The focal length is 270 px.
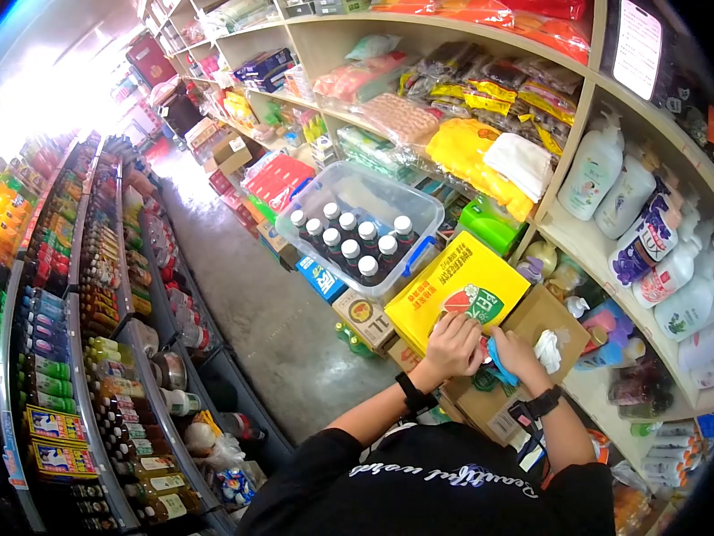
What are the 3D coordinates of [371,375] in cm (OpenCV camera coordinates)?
(8.5, 60.1, 144.6)

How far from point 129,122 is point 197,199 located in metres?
2.736

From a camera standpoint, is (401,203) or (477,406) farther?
(401,203)

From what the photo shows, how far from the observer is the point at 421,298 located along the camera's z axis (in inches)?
22.10

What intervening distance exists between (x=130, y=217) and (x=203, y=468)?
1.882m

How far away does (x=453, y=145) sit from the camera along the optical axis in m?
0.577

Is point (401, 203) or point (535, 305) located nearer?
point (535, 305)

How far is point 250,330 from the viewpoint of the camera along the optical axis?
1691 millimetres

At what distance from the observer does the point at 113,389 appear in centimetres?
57.2

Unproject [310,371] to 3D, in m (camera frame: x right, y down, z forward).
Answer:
(-0.269, 0.617, 1.533)

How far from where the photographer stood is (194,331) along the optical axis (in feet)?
4.419

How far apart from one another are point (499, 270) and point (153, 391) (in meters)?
1.173

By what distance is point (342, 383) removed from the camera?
4.752 feet

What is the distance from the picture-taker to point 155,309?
129.4cm

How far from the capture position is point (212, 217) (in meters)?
2.220

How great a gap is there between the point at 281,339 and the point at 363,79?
1.464 m

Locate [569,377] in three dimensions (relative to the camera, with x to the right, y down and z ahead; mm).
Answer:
(725, 364, 662)

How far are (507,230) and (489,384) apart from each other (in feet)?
1.202

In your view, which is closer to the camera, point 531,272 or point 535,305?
point 535,305

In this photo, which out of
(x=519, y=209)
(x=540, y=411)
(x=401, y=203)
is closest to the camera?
(x=540, y=411)

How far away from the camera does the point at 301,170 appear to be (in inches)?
41.59

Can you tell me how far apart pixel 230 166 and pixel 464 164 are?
1.453m

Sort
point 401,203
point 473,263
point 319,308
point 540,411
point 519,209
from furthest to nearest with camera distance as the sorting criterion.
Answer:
point 319,308, point 401,203, point 473,263, point 519,209, point 540,411
